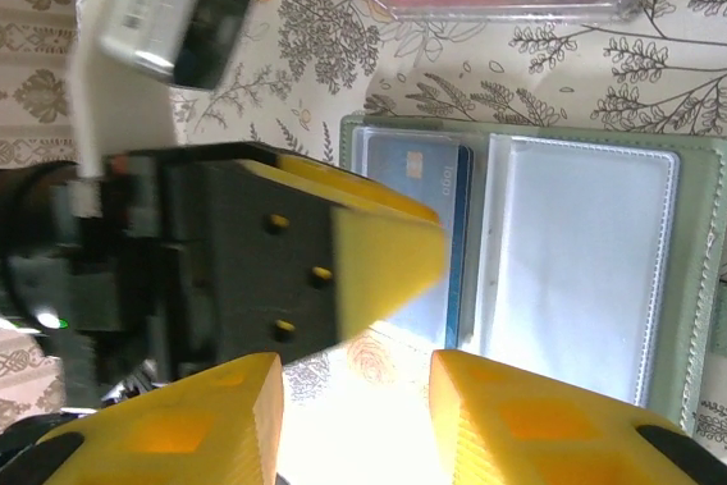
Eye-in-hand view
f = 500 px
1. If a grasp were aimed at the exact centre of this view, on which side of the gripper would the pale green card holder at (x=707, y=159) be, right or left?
right
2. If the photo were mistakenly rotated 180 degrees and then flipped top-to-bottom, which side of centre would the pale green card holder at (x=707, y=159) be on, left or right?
left
